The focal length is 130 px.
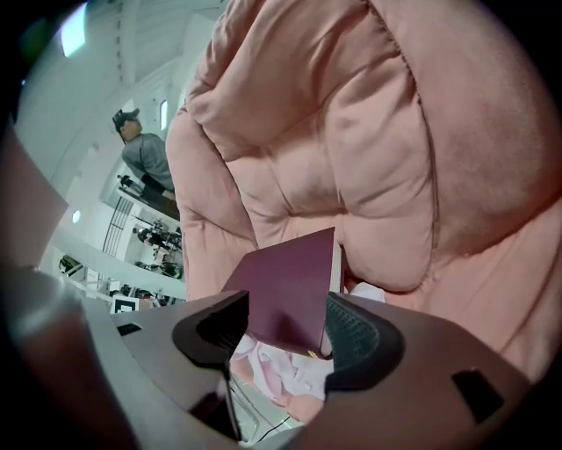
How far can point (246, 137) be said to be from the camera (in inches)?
7.93

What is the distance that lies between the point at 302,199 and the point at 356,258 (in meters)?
0.129

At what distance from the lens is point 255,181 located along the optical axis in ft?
0.795

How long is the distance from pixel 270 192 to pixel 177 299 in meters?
2.893

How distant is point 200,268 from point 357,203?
360 mm

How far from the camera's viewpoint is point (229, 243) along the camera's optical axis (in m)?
0.321

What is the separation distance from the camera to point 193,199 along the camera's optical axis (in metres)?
0.279

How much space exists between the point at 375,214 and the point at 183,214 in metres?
0.399

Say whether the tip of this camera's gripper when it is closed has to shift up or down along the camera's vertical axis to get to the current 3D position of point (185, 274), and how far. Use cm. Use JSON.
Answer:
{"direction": "down", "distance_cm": 8.3}

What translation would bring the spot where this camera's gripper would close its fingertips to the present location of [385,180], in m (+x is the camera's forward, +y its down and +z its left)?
(0.005, -0.101, -0.110)

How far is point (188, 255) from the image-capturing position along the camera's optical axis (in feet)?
1.029

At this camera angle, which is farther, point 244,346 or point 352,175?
point 244,346

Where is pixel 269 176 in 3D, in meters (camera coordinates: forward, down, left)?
(0.228, -0.093, 0.027)

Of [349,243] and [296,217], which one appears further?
[296,217]

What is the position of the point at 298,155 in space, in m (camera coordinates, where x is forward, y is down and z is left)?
(0.179, -0.107, -0.021)

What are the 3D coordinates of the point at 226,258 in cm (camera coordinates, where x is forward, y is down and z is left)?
(30.4, 7.5, 13.9)

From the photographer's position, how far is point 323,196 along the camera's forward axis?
194 mm

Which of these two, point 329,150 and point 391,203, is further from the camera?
point 329,150

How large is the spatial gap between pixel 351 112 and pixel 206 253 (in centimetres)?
37.0

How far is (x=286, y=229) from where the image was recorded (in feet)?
0.944

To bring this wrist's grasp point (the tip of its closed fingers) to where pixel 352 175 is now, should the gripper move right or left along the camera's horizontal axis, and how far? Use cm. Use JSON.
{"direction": "right", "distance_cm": 8.6}

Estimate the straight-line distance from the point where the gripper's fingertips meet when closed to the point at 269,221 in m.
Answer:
0.190

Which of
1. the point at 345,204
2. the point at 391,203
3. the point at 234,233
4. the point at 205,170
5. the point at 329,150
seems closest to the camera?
the point at 391,203

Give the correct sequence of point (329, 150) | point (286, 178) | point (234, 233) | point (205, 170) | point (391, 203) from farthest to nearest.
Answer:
point (234, 233), point (205, 170), point (286, 178), point (329, 150), point (391, 203)

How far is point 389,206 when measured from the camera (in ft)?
0.395

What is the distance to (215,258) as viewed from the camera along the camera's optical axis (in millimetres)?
297

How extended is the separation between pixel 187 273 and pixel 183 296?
91.37 inches
